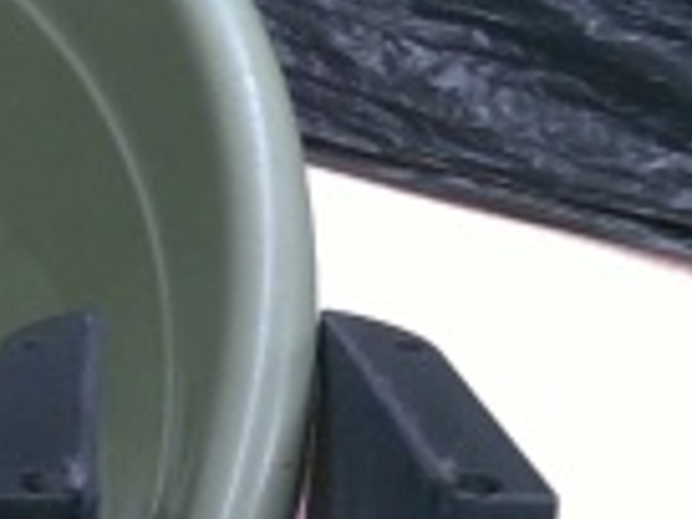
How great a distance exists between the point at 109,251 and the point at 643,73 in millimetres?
297

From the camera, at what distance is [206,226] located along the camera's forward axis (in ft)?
0.404

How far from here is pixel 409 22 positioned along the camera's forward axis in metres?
0.422

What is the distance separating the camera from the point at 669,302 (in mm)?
371

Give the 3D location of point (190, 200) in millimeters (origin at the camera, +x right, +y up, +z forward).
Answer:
(-19, 7, 132)

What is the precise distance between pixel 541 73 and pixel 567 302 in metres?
0.095

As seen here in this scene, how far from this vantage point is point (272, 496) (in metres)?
0.094

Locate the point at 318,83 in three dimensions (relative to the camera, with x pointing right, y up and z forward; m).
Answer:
(-0.012, 0.061, 0.397)

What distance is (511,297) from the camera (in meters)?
0.361

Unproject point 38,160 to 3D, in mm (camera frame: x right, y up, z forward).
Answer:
(-52, 17, 181)

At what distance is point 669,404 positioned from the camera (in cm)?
34.8

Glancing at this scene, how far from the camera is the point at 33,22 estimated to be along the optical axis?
0.563ft

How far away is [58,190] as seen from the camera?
0.586ft

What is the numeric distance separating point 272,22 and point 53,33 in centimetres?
24.7

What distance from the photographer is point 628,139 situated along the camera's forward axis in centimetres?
40.5
